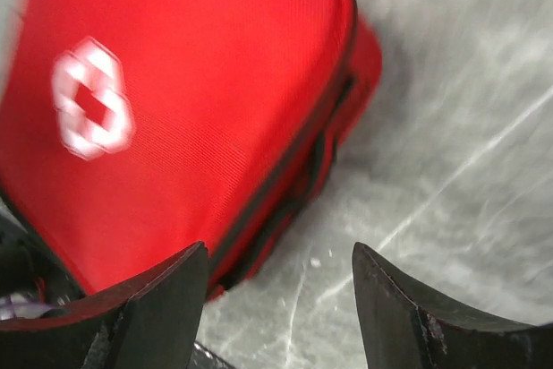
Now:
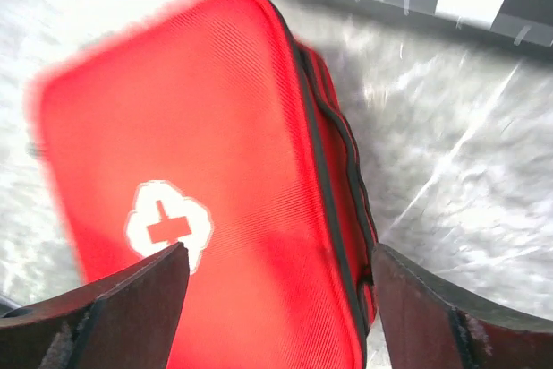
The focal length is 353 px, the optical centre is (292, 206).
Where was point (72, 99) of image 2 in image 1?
out of view
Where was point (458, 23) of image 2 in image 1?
out of view
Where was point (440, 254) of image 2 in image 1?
[546, 191]
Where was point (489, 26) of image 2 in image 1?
out of view
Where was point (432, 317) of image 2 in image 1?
on the gripper
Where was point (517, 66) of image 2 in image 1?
out of view
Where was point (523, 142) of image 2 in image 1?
out of view
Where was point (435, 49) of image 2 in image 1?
out of view
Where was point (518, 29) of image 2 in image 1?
out of view
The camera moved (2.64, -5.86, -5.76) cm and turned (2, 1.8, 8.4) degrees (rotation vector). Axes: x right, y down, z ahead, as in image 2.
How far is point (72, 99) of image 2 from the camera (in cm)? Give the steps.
In image 1: out of view, so can't triangulate
Depth by eye ≈ 24.4 cm
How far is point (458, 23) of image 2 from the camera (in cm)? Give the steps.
In image 1: out of view, so can't triangulate
Depth by eye ≈ 21.3 cm
